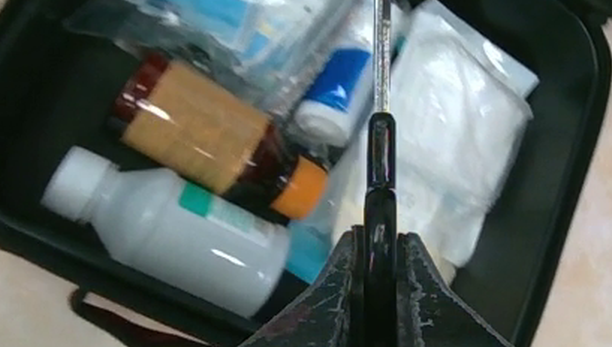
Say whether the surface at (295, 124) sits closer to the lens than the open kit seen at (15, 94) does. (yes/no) no
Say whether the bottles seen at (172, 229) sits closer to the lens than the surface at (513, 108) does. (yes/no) yes
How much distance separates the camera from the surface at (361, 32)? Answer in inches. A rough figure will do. Somewhere near 13 inches.
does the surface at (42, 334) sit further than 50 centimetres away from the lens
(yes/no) no
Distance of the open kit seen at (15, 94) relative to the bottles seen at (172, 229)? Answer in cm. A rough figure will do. Just about 8 centimetres.
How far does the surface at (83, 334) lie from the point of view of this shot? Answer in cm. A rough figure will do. About 31 centimetres.
